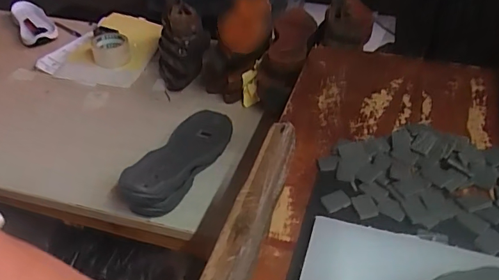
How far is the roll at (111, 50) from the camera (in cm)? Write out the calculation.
Edge pixels: (92, 50), (130, 50)
Actual size ≈ 9.9 cm
Apparent size = 130 - 92 = 38 px
Focal length ≈ 450 px
Depth = focal length × actual size / apparent size = 450 × 9.9 / 38 = 117.2 cm
